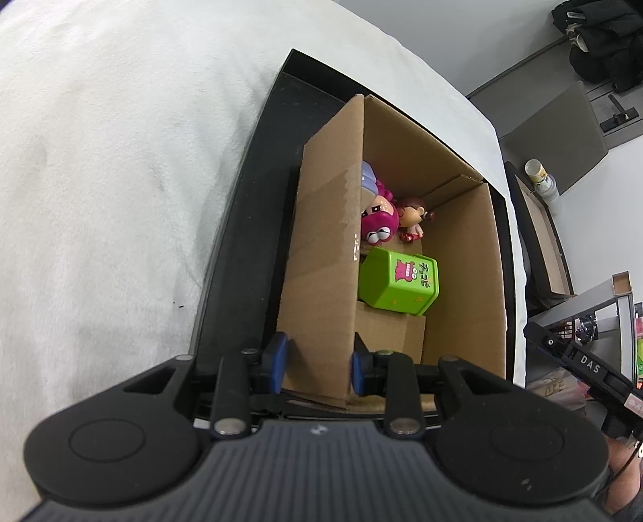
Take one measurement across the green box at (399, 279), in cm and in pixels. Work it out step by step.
Actual size ≈ 4.6 cm
Opposite edges: (393, 311), (404, 254)
Size in pixels = sqrt((404 - 393)^2 + (311 - 254)^2) = 58 px
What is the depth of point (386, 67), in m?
0.429
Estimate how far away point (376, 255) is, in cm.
23.2
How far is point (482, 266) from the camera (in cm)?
23.1
